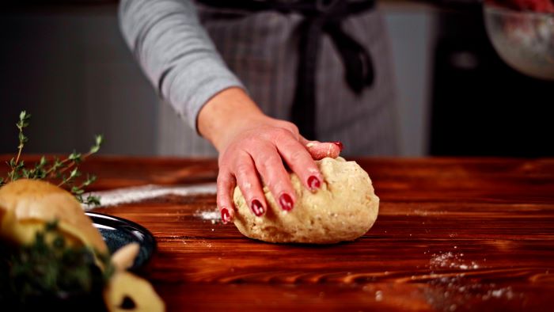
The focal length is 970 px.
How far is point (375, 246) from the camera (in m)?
0.94
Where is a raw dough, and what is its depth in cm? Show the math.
Position in the image: (316, 208)
Endpoints: (238, 229), (374, 194)
Size in the image = sqrt((374 - 238)^2 + (229 - 194)^2) = 140 px
Actual size: about 13.5 cm
Depth = focal length * actual size / size in the image = 970 * 13.5 / 140 = 93.5 cm
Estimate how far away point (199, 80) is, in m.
1.17
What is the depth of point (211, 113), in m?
1.15
